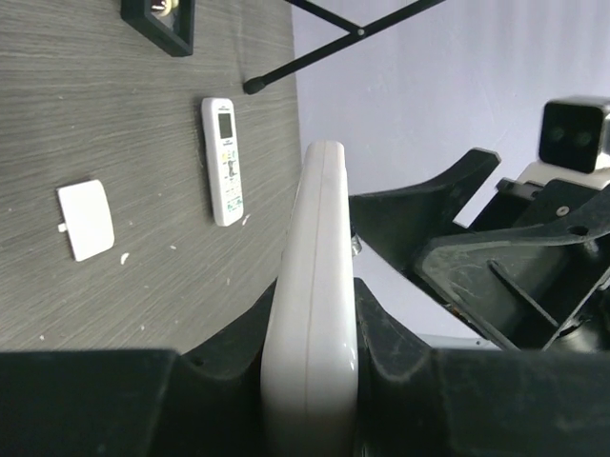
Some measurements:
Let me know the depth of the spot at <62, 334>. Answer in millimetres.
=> 266 mm.
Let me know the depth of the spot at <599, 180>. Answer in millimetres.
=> 230 mm.
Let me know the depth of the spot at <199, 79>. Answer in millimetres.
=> 422 mm.
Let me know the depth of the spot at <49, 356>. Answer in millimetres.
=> 35 mm.
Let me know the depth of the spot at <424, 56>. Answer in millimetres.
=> 698 mm.
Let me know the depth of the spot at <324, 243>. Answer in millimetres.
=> 97 mm.
